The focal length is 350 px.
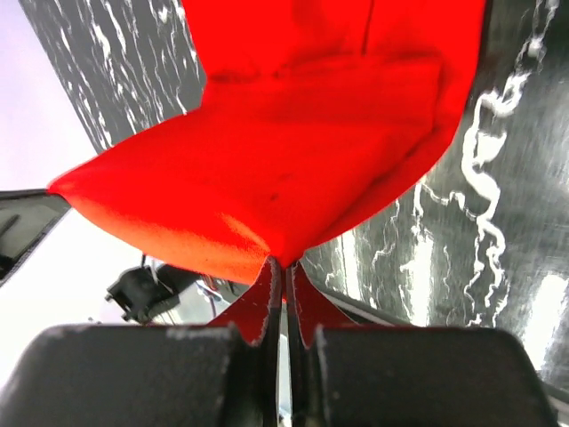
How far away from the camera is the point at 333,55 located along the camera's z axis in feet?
0.800

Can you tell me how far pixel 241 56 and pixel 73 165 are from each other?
0.587 metres

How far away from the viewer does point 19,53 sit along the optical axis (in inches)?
23.74

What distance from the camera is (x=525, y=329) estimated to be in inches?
10.64

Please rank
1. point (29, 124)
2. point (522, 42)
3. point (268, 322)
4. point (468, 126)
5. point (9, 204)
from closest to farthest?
point (268, 322)
point (522, 42)
point (468, 126)
point (9, 204)
point (29, 124)

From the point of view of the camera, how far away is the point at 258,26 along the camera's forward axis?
10.52 inches

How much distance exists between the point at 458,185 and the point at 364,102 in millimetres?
89

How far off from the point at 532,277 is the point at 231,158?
0.224 meters

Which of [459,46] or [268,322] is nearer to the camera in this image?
[268,322]

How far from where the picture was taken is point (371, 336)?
0.108 feet

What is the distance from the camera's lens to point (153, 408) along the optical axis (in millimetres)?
29

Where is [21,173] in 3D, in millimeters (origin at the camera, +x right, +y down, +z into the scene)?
(-509, -83, 658)

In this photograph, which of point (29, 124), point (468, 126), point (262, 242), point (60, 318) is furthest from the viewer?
point (60, 318)

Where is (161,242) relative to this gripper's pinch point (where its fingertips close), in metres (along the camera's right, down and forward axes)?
(-0.066, -0.006, 0.037)

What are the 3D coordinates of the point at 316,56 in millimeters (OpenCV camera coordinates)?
(21, -117, 252)

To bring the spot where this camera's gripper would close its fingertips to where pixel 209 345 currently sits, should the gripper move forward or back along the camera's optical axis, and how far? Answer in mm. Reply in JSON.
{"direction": "back", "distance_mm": 117}

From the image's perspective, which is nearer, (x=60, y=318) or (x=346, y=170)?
(x=346, y=170)

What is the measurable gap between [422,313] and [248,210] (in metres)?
0.244

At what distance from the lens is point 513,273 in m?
0.252

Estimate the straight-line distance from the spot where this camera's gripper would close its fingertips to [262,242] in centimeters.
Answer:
1.3

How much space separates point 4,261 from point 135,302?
294mm

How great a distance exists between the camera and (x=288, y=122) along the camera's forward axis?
25.2 centimetres

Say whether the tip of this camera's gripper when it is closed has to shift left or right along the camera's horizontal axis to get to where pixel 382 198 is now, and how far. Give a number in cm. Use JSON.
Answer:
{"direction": "right", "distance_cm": 5.5}

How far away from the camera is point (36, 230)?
0.893ft

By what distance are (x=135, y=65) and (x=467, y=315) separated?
18.25 inches

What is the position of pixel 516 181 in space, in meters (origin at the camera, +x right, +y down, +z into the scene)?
(0.144, -0.022, 0.217)

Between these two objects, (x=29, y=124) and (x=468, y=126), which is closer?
(x=468, y=126)
